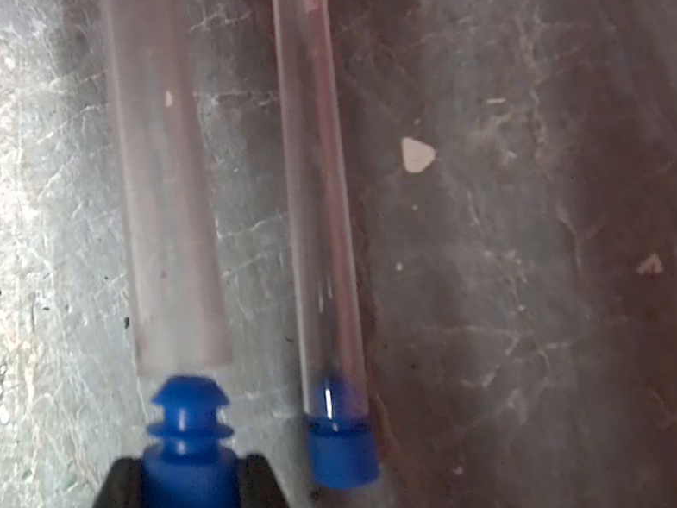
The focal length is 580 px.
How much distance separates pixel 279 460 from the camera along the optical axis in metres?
0.157

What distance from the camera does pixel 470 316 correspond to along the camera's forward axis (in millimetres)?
164

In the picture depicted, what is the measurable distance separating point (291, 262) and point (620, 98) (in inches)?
3.67

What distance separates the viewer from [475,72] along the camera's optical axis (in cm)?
16.6

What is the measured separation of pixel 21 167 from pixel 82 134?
0.065ft

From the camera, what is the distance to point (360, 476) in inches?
5.71

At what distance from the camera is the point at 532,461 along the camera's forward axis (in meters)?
0.165

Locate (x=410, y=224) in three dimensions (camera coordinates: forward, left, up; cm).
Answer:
(16.3, -1.7, 0.8)

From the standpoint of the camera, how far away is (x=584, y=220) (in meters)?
0.168

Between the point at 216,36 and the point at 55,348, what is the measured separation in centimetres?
9.3

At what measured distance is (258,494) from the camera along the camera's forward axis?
0.289 feet

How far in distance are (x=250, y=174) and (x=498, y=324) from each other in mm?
71

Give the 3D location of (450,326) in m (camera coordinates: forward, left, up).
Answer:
(0.163, -0.026, -0.016)

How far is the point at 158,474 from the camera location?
0.295 feet

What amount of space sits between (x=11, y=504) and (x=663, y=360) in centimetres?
16.7

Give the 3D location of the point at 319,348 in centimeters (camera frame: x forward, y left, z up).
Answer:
(15.9, 0.6, -2.2)

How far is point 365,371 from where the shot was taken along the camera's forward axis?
160 millimetres

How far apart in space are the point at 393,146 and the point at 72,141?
0.291ft
